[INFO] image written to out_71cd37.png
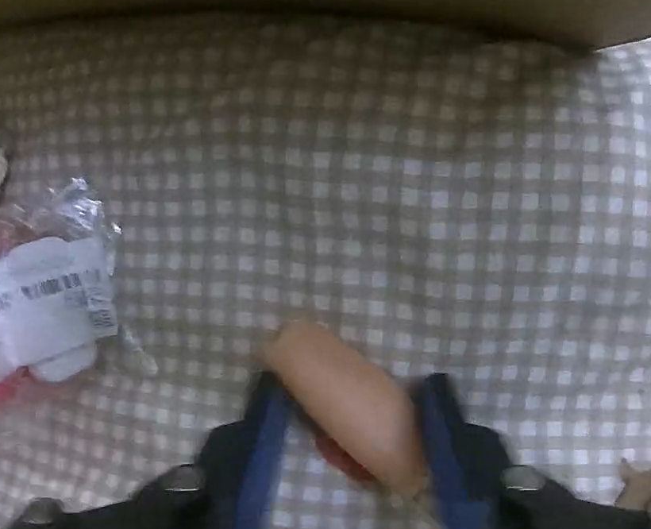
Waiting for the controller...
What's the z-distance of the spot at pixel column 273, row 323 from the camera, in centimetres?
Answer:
Its depth is about 12.6cm.
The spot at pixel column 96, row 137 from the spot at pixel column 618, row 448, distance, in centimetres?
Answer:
Somewhere around 16.8cm.
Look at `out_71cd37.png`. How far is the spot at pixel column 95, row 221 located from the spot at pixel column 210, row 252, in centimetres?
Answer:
Around 3.8cm.
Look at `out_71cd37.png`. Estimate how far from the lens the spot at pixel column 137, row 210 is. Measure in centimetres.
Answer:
I'd say 13.0cm.
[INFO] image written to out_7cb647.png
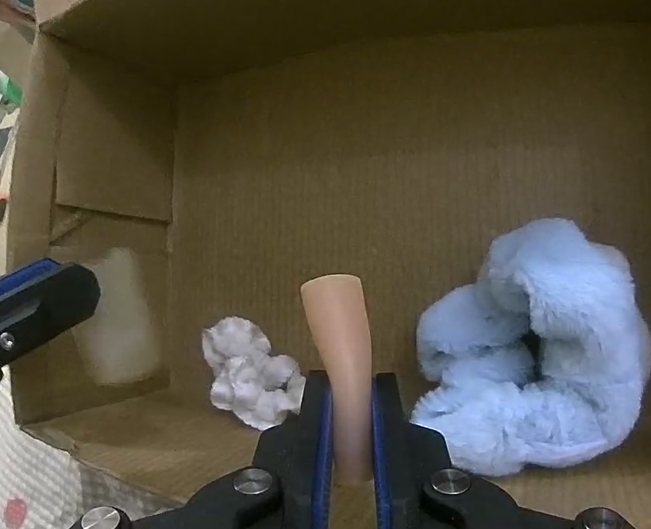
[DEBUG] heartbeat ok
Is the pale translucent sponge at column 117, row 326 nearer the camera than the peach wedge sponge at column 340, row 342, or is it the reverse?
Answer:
The peach wedge sponge is in front.
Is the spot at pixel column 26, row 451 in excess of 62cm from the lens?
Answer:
No.
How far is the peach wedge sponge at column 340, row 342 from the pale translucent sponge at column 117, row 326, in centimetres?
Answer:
It comes to 15.9cm.
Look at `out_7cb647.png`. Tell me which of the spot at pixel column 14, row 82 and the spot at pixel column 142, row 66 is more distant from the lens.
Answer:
I think the spot at pixel column 14, row 82.
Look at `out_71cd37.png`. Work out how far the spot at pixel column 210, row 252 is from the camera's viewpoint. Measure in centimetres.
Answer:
About 12.8cm.
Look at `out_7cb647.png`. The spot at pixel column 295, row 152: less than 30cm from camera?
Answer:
Yes.
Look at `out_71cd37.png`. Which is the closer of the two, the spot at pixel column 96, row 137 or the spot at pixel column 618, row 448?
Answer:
I'd say the spot at pixel column 618, row 448.
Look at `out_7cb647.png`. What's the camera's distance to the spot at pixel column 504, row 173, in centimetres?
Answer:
Maybe 18.8cm.
